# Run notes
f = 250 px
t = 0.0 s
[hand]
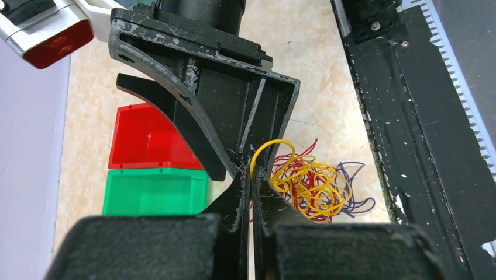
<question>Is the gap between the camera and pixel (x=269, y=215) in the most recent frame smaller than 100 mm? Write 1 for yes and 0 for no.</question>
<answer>1</answer>
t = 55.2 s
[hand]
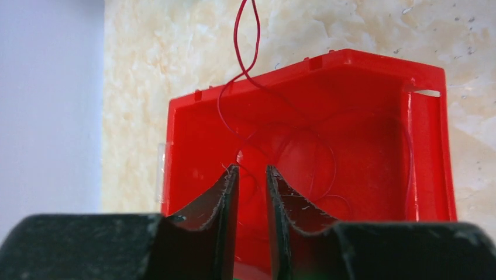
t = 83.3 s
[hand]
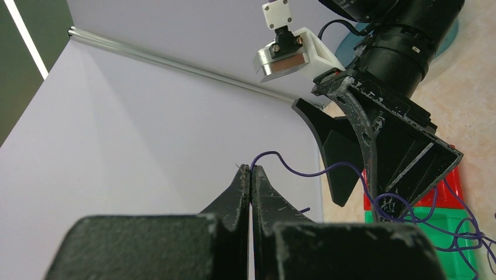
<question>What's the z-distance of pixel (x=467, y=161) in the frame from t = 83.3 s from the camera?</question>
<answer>468 mm</answer>
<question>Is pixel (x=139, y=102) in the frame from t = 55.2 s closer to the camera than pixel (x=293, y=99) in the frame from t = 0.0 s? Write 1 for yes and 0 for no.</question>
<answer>0</answer>
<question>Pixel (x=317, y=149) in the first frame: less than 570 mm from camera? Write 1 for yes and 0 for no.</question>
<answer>1</answer>
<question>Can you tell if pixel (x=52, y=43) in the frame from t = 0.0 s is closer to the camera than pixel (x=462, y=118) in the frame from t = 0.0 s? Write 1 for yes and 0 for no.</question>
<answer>1</answer>
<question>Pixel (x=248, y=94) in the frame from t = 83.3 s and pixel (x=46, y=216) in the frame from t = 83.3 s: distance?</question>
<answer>728 mm</answer>
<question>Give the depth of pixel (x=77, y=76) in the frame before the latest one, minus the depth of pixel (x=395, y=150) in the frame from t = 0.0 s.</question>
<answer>102 mm</answer>
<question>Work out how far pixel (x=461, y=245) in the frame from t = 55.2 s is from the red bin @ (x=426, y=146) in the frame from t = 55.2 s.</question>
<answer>118 mm</answer>
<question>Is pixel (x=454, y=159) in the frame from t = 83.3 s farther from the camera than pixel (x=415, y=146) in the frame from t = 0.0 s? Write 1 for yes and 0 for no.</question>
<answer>0</answer>
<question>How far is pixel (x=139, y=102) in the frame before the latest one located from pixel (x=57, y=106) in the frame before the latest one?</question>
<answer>167 mm</answer>
